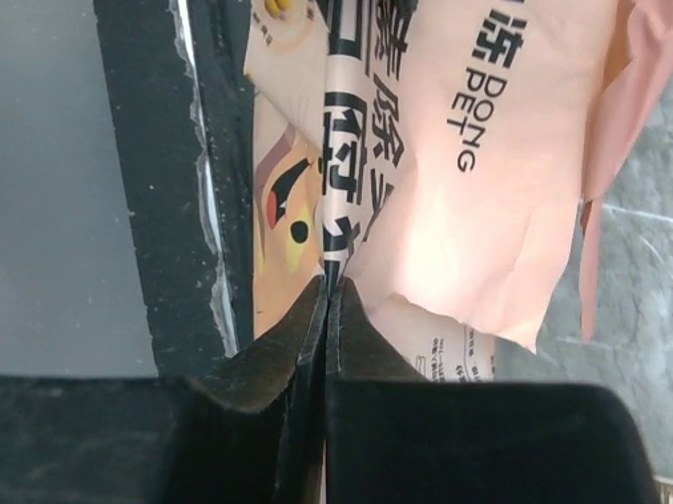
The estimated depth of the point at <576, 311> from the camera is 11.3 inches.
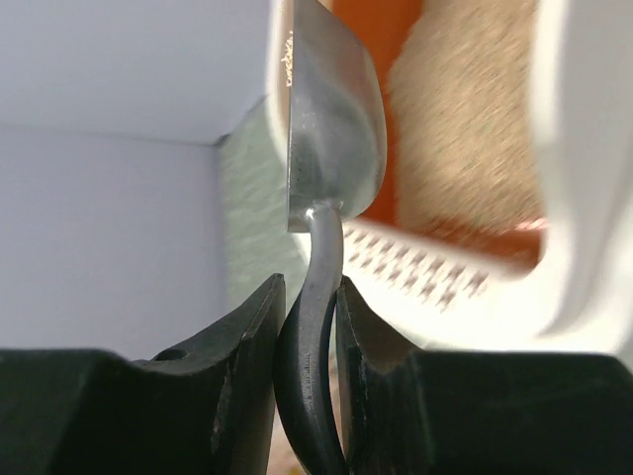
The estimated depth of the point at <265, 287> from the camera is 4.9 inches.
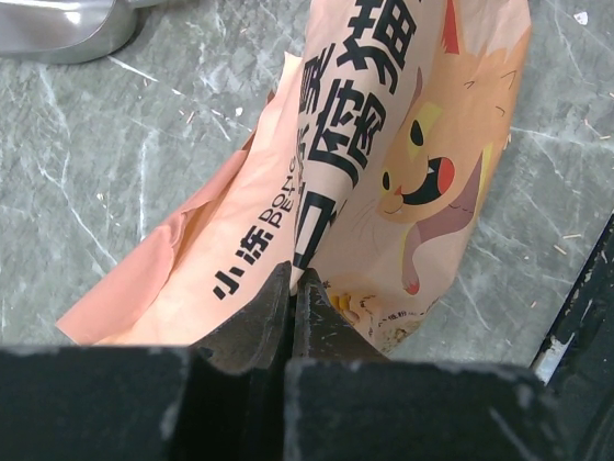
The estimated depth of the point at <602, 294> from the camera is 9.9 inches.
